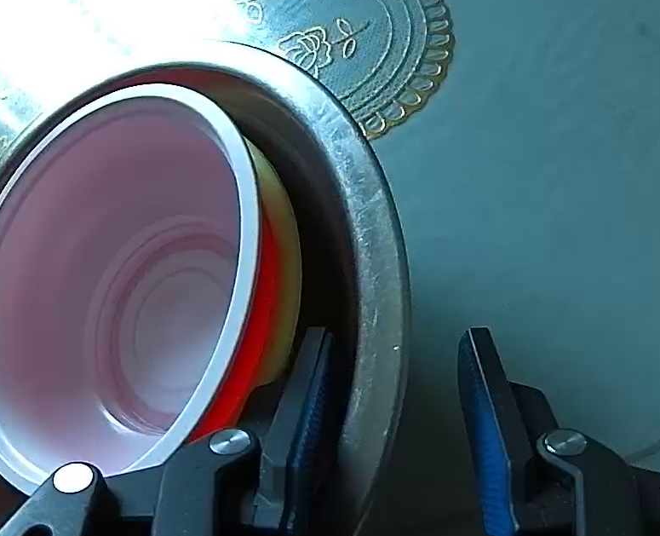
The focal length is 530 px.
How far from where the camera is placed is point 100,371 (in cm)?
16.5

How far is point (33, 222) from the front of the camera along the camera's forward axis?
0.517ft

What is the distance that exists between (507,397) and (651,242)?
0.082 m

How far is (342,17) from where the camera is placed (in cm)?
20.7

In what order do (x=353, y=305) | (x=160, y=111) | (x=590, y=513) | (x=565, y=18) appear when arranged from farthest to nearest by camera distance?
(x=565, y=18) > (x=160, y=111) > (x=353, y=305) > (x=590, y=513)

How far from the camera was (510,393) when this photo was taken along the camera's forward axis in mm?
92

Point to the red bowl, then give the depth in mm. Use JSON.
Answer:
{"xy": [110, 299], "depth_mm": 172}

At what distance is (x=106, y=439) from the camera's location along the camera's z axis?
5.98 inches

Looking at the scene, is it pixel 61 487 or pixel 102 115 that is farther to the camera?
pixel 102 115

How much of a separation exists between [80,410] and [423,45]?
182 mm

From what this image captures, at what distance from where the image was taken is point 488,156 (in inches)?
6.39

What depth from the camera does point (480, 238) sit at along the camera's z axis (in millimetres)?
155

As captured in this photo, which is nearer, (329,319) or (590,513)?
(590,513)

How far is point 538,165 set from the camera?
15.5 centimetres

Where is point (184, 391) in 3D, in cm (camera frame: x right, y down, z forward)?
(-4.7, 4.0, 15.9)

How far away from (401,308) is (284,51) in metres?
0.153

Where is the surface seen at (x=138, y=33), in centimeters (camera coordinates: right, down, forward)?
(-11.2, -12.7, 26.1)

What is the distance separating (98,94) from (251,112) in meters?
0.066
